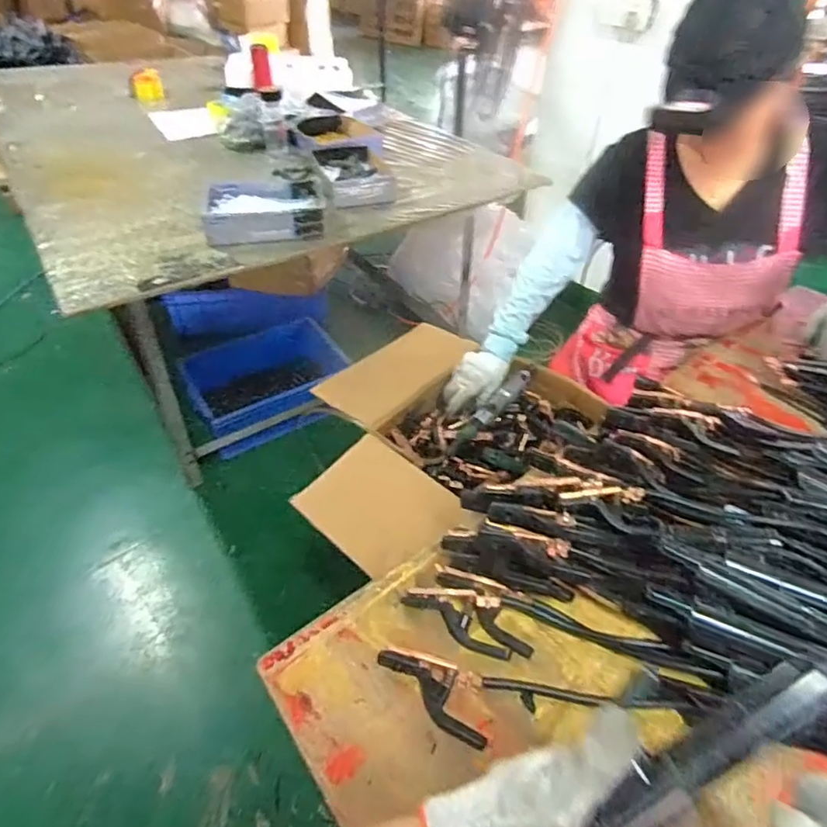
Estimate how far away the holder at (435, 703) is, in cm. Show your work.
Edge pixels: (386, 648), (483, 752)
Actual size ≈ 13.4 cm
Apparent size = √((483 − 386)² + (752 − 648)²) = 142 px
Focal length ≈ 560 px
Depth = focal length × actual size ÷ apparent size = 560 × 13.4 ÷ 142 = 52.8 cm
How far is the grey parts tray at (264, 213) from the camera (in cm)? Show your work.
Edge pixels: (203, 218), (325, 208)
Actual size ≈ 28.2 cm
Apparent size = √((325 − 203)² + (218 − 208)²) = 122 px
Depth = focal length × actual size ÷ apparent size = 560 × 28.2 ÷ 122 = 129.4 cm
